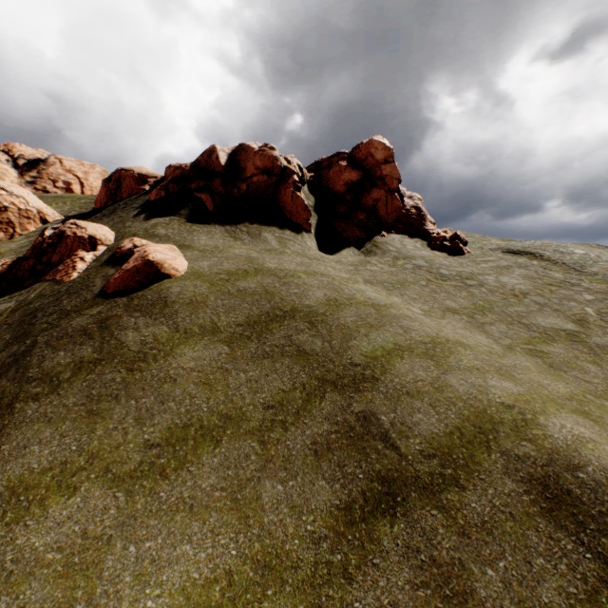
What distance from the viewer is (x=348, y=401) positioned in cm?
873

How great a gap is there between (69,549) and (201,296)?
25.5 feet

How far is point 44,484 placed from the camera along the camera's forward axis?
657 centimetres

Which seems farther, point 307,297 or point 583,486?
point 307,297

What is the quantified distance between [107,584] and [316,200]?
24.4 m

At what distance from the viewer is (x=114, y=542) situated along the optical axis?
586 centimetres

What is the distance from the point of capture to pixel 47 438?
7348 millimetres

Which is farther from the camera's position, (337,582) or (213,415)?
(213,415)

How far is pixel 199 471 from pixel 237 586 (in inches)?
93.5

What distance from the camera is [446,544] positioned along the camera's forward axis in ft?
19.6

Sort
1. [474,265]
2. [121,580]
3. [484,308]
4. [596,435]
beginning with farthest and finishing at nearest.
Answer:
[474,265]
[484,308]
[596,435]
[121,580]

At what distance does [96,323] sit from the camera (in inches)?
415

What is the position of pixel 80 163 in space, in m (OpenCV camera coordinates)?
(-40.75, -25.52, 55.38)

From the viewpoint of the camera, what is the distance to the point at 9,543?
5645 millimetres

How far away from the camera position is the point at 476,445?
757 cm

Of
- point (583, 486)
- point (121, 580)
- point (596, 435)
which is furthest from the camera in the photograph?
point (596, 435)

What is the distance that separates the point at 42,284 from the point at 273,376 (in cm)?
1289

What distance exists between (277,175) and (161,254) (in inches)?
432

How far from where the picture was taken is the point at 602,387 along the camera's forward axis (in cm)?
1128

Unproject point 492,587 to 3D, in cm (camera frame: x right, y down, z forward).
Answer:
(340, 512, 548)

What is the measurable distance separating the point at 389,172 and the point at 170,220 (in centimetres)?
1811

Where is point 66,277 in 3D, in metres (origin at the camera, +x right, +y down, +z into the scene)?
(-11.07, -1.22, 14.14)

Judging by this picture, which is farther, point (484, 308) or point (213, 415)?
point (484, 308)
